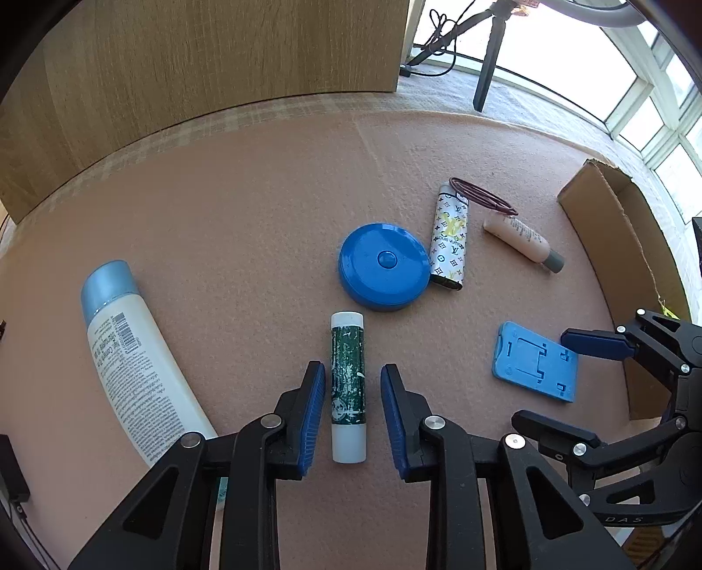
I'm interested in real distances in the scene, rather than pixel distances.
Report the point-to-point distance between pixel 434,340 and pixel 408,238. -> 5.8 centimeters.
Report the point-to-point distance between pixel 433,217 and pixel 533,224. -> 10.3 centimeters.
Report the point-to-point distance between pixel 353,238 and pixel 173,454. -> 12.9 centimeters.
Please tell me the depth of pixel 434,340 as seen from the camera. -> 14.2 centimeters.
